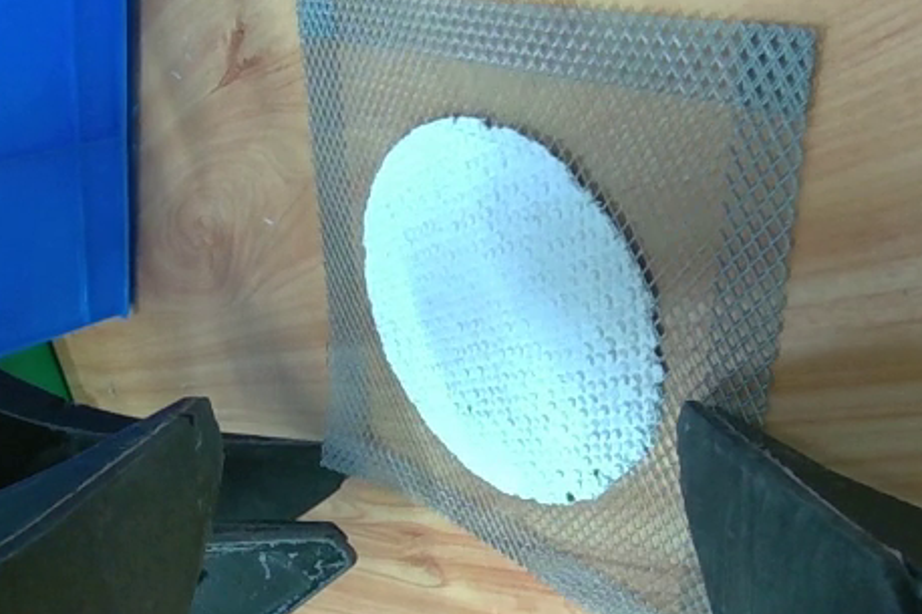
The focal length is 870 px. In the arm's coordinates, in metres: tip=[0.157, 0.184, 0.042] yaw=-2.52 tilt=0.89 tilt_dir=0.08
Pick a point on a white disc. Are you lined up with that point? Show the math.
White disc: pixel (508, 284)
Spot straight below the gripper: (559, 357)
Offset right in the image ≈ -0.014 m
Offset up in the image ≈ 0.011 m
Image right, in the arm's axes = (cos(yaw), sin(yaw)) = (cos(-2.52), sin(-2.52)) = (-0.813, -0.582)
Image up, in the arm's axes = (-sin(yaw), cos(yaw)) = (0.582, -0.813)
Move = offset right × image right + offset up × image up = -0.014 × (-0.813, -0.582) + 0.011 × (0.582, -0.813) = (0.018, -0.001) m
Goal = tip + move = (0.157, 0.184) + (0.018, -0.001) = (0.175, 0.183) m
Length of the move = √(0.018² + (-0.001)²) = 0.018 m
Lined up (within 0.02 m)? 0.018 < 0.02, so yes
